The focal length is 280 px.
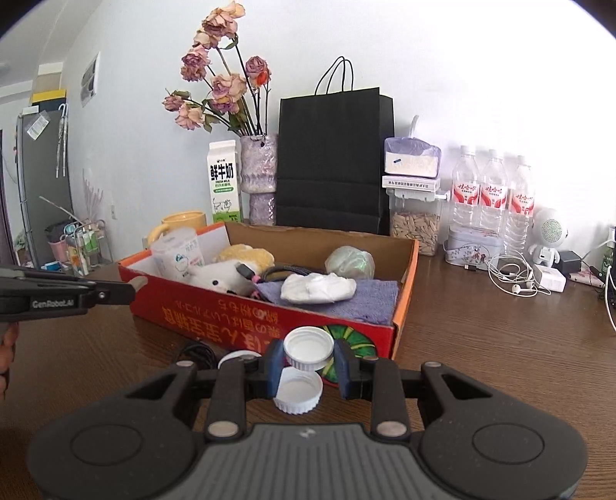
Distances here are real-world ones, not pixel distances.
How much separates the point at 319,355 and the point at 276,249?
34.3 centimetres

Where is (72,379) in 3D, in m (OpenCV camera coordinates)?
(-0.243, 0.105, 0.207)

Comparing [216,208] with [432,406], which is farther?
[216,208]

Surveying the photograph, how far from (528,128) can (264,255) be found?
0.586m

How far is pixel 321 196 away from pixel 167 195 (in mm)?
792

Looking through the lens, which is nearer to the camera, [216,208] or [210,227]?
[210,227]

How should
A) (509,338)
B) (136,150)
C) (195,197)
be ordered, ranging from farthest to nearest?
(136,150), (195,197), (509,338)

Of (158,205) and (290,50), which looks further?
(158,205)

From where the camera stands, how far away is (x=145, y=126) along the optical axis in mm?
1005

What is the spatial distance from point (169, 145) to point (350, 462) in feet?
3.973

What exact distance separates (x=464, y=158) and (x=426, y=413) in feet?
1.885

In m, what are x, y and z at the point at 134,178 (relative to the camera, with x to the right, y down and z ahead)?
(-0.858, -0.494, 1.171)

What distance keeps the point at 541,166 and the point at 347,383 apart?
633 mm

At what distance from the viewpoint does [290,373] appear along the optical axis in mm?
222

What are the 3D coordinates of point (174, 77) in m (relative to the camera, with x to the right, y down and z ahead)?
(-0.525, -0.788, 0.826)

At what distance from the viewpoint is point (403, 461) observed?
4.5cm

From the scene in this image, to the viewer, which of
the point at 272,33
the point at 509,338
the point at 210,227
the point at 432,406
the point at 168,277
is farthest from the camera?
the point at 272,33

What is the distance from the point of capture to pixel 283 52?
60.3 centimetres

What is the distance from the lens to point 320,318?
0.199 m

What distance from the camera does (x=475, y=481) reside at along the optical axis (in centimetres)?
3.5

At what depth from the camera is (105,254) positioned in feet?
5.351

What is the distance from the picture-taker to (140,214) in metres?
1.236

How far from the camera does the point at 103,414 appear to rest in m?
0.050
